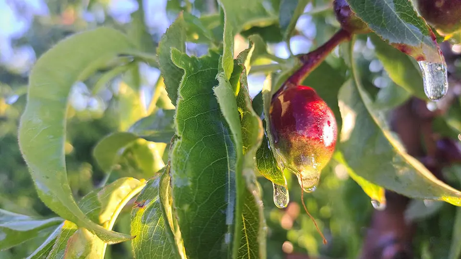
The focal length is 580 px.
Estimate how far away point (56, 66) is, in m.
0.18
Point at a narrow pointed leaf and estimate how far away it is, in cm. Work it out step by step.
Pixel: (53, 116)
Endpoints: (52, 208), (75, 34)
Span in pixels = sqrt((75 - 52)**2 + (208 - 34)**2) = 176 px
Real span ~ 5.0 cm
Distance from the camera = focal length * real span / span in pixels = 580 * 5.0 / 176 = 16.5 cm
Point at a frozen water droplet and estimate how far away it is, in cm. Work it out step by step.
Pixel: (434, 79)
Endpoints: (430, 62), (439, 99)
Span in pixels = sqrt((439 - 430)**2 + (99 - 62)**2) = 38 px
Real span ~ 1.0 cm
Distance from the camera = focal length * real span / span in pixels = 580 * 1.0 / 38 = 15.3 cm
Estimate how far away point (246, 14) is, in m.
0.19
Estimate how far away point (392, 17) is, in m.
0.15
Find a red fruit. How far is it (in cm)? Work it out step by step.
Pixel: (303, 132)
Endpoints: (294, 86), (311, 190)
Span in pixels = sqrt((311 - 294)**2 + (190 - 86)**2) = 105 px
Real span ~ 2.7 cm
Distance from the camera = focal length * real span / span in pixels = 580 * 2.7 / 105 = 14.9 cm
